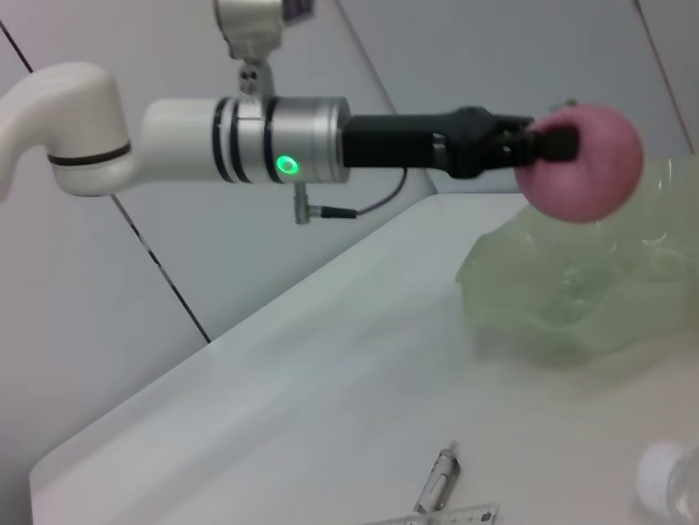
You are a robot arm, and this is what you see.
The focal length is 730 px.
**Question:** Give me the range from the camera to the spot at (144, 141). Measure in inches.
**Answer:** The camera is 19.5 in from the spot at (144, 141).

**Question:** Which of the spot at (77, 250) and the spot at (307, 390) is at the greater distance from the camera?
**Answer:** I think the spot at (77, 250).

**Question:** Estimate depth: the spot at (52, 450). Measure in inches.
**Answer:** 33.1 in or so.

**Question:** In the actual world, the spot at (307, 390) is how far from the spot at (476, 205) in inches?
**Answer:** Straight line: 13.4 in.

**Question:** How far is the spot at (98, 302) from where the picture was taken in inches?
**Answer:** I'd estimate 33.6 in.

